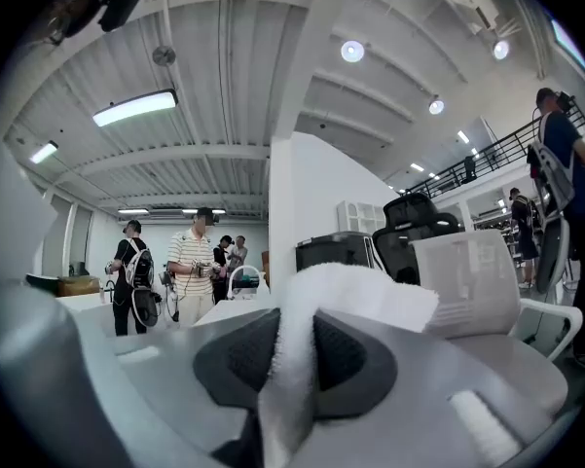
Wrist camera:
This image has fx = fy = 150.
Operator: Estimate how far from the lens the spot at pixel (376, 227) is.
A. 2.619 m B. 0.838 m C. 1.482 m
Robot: A
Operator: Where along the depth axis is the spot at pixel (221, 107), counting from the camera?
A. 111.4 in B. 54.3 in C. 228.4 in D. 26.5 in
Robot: B
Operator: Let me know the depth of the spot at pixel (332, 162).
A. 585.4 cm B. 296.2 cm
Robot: B
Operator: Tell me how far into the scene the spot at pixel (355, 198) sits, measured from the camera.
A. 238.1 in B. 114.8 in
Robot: B
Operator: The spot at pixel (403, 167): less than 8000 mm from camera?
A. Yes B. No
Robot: A
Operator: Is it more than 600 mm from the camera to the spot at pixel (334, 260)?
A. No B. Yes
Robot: B
